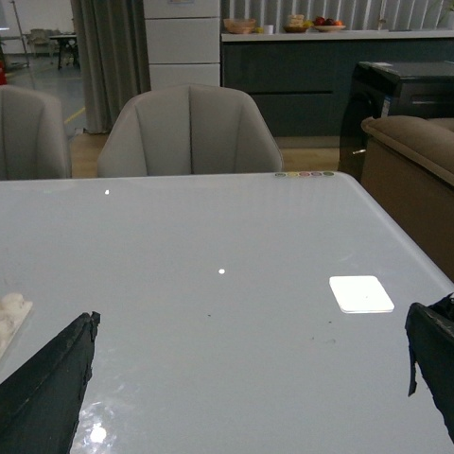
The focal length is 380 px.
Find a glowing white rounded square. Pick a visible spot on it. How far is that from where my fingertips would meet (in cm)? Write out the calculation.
Where the fingertips would meet: at (233, 316), depth ≈ 10.0 cm
Glowing white rounded square: at (359, 293), depth ≈ 51.9 cm
Forward = object depth - fingertip depth = 51.9 - 10.0 = 41.9 cm
Right of the fingertips ≈ 20.8 cm
Down from the fingertips ≈ 6.3 cm
Distance = √(forward² + right² + down²) = √(41.9² + 20.8² + 6.3²) = 47.2 cm
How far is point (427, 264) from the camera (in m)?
0.579
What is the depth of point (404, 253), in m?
0.609
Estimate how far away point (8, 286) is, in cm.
54.4
